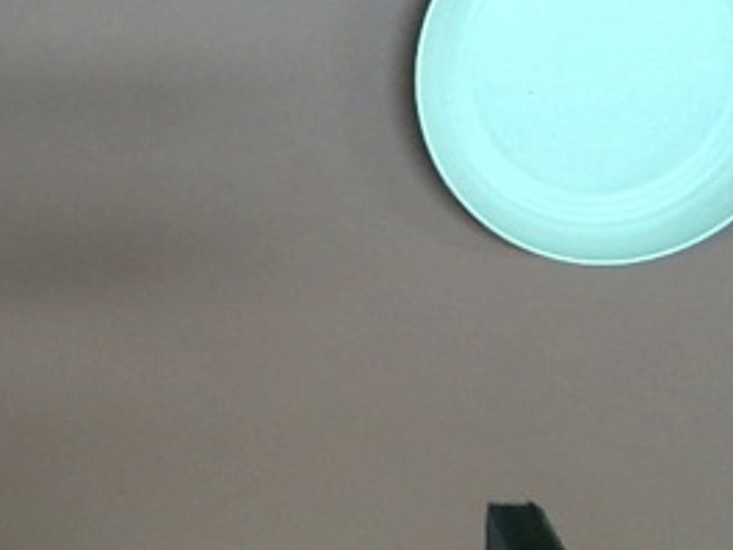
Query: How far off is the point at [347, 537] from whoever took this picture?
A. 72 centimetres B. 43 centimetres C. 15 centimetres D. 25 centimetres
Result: A
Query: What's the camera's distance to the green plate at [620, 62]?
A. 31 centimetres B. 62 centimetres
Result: B
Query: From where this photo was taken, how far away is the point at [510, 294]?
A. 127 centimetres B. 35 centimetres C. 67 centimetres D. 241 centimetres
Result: C
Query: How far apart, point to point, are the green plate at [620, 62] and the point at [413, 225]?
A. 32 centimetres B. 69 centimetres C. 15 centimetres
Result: C
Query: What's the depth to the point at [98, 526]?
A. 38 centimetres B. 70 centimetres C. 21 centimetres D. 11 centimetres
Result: B
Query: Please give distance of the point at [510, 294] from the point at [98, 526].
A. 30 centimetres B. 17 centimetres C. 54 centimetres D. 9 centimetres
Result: A
